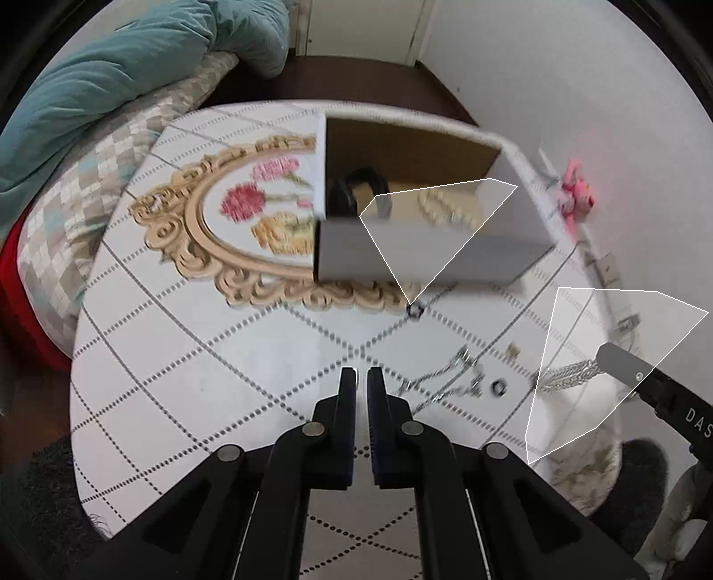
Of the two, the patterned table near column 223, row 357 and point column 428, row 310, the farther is point column 428, row 310.
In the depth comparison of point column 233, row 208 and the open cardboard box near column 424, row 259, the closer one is the open cardboard box near column 424, row 259.
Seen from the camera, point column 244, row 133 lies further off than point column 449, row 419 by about 8.5 cm.
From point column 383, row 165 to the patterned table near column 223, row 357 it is 21.1 cm.
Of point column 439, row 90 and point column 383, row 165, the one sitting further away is point column 439, row 90.
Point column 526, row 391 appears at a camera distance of 19.1 cm.
